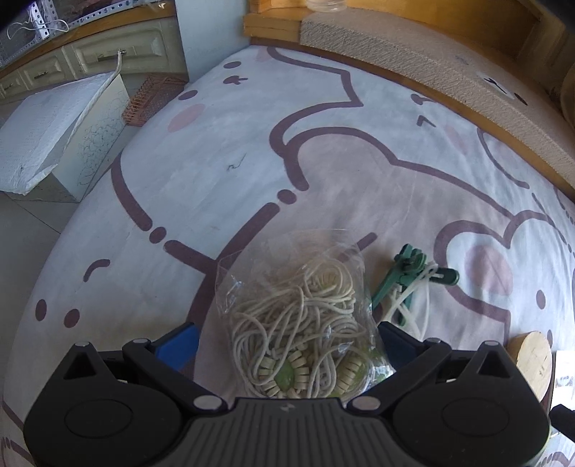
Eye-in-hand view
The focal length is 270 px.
From where the camera stands, is the surface at (295, 360) or the surface at (311, 167) closer?
Answer: The surface at (295, 360).
distance camera the surface at (72, 143)
A rough figure will do.
Answer: About 31 centimetres.
Work out how far the surface at (418, 87) is from the camera's viewpoint. A rough figure will do.
Answer: About 26 centimetres.
Tell me the distance from the viewpoint to the surface at (268, 156). A rough figure will do.
Answer: About 21 centimetres.
What's the camera's distance to the surface at (262, 326)? A rough figure will do.
Answer: About 12 centimetres.
dist the surface at (72, 143) to the surface at (295, 360)? A rough figure will do.
Answer: About 48 centimetres.
I'd like the distance from the camera to the surface at (476, 329). A rough figure will do.
Answer: About 16 centimetres.
Distance between the surface at (476, 329) and the surface at (311, 167) please
A rough figure will do.
Answer: About 18 centimetres.
